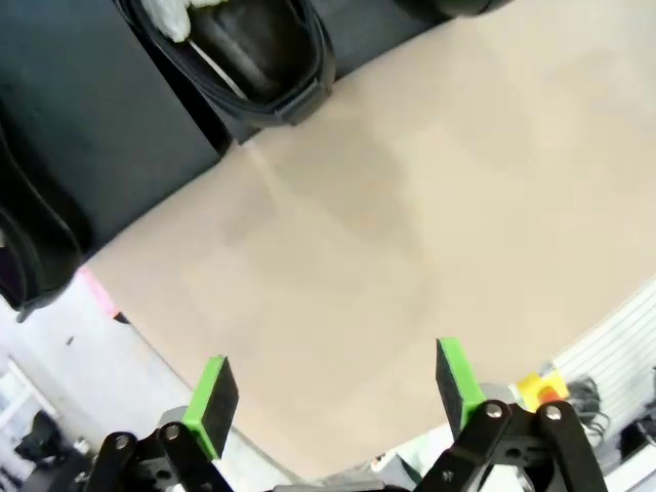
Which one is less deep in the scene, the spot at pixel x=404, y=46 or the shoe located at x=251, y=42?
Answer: The nearer one is the shoe located at x=251, y=42.
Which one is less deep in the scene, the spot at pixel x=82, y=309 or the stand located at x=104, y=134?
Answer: The nearer one is the stand located at x=104, y=134.
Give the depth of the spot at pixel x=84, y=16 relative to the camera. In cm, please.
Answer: The camera is 18.0 centimeters from the spot at pixel x=84, y=16.
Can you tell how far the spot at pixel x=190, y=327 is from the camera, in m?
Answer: Depth: 0.373 meters.
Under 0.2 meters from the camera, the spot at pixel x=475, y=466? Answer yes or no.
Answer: Yes
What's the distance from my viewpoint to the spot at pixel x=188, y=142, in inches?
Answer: I'd say 9.6 inches.
